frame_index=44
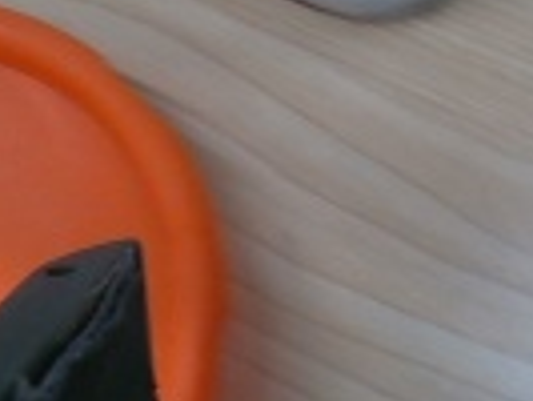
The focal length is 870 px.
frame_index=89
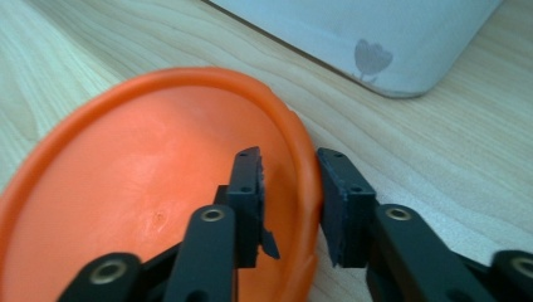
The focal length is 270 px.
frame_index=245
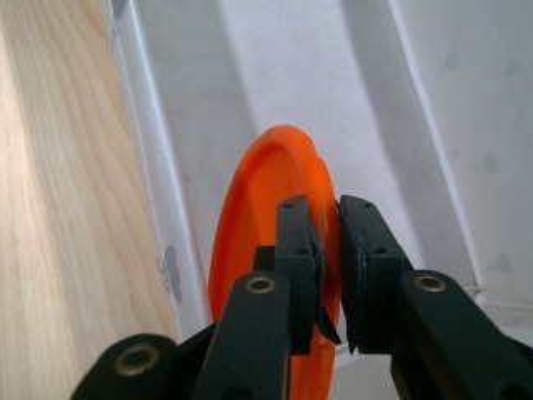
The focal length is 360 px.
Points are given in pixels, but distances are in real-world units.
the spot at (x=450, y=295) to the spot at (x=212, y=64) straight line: 0.31 meters.
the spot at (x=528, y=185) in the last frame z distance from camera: 0.28 meters.
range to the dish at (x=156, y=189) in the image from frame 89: 0.11 meters.
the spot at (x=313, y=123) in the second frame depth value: 0.14 meters.
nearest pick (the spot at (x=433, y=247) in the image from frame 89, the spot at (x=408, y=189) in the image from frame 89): The spot at (x=433, y=247) in the image from frame 89.
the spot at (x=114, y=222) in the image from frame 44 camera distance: 0.16 meters.
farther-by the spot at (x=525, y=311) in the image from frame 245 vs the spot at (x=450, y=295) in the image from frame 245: 0.22 meters.
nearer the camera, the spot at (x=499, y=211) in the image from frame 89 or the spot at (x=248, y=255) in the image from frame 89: The spot at (x=248, y=255) in the image from frame 89.
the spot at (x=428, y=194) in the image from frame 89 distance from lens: 0.12 meters.
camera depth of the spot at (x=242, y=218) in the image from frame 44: 0.16 meters.
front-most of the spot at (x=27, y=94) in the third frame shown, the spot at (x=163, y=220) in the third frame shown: The spot at (x=163, y=220) in the third frame shown.
